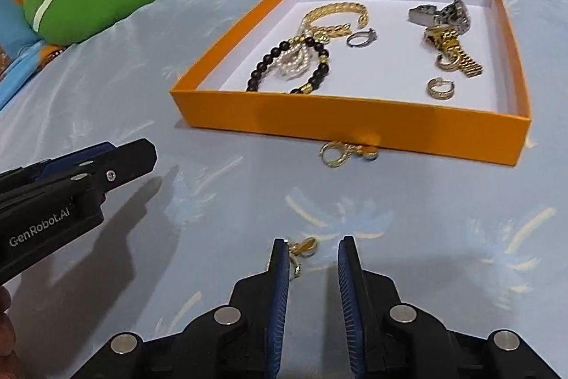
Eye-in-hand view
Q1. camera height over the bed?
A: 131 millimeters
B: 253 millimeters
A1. A: 131 millimeters

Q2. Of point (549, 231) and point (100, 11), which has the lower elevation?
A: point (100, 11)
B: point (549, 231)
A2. B: point (549, 231)

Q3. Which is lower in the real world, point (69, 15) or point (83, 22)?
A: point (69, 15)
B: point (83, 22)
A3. B: point (83, 22)

